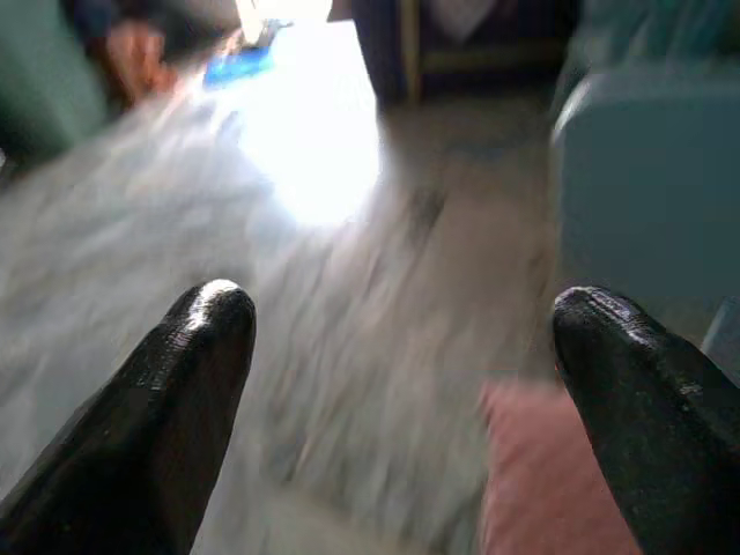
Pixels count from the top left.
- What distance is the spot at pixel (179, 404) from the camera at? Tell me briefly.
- Depth: 6.7 centimetres.
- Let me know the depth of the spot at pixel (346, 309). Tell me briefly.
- The camera is 107.3 centimetres from the spot at pixel (346, 309).
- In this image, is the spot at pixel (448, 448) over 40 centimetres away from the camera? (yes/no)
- yes
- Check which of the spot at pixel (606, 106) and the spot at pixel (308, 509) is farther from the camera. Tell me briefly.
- The spot at pixel (308, 509).
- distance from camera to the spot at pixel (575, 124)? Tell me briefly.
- The depth is 35.1 centimetres.
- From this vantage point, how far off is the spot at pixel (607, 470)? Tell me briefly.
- Looks like 8.2 centimetres.
